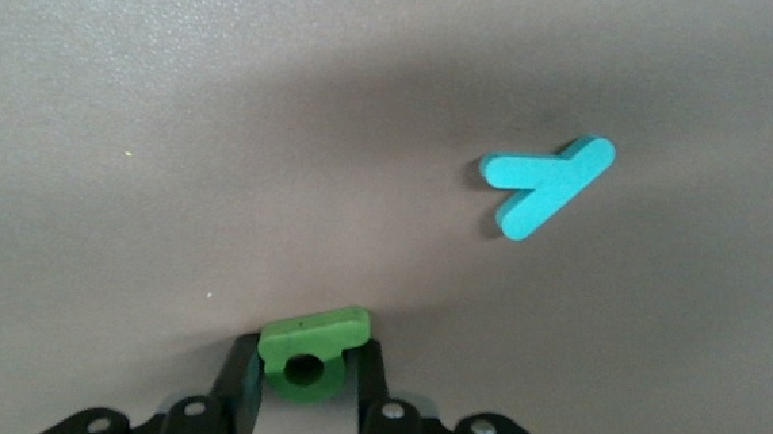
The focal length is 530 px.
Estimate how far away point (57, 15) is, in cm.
13.6
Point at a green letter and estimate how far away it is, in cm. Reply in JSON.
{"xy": [310, 350], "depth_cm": 14.7}
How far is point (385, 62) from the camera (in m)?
0.136
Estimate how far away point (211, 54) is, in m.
0.137
